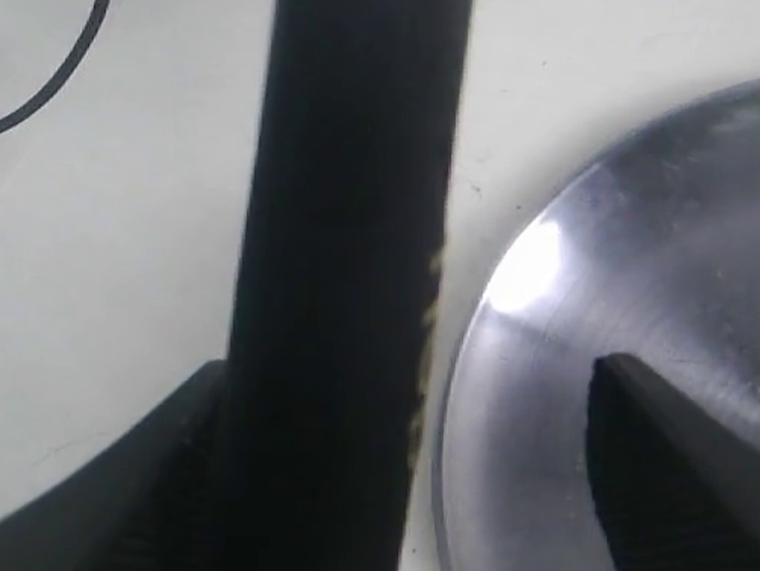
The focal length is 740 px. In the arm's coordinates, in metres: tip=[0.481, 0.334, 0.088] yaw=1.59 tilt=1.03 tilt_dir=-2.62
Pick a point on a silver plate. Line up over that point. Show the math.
Silver plate: pixel (722, 249)
Spot straight below the gripper: (681, 497)
Error right in the image ≈ 0.024 m
Error up in the image ≈ 0.065 m
Image right, in the arm's axes = (cos(yaw), sin(yaw)) = (cos(1.59), sin(1.59)) = (-0.019, 1.000)
Image up, in the arm's axes = (-sin(yaw), cos(yaw)) = (-1.000, -0.019)
Move = error right × image right + error up × image up = 0.024 × (-0.019, 1.000) + 0.065 × (-1.000, -0.019) = (-0.065, 0.023) m
Target = tip + move = (0.481, 0.334) + (-0.065, 0.023) = (0.416, 0.357) m
Distance to move = √((-0.065)² + 0.023²) = 0.069 m
Lined up before the move (within 0.02 m)? 0.069 ≥ 0.02, so no
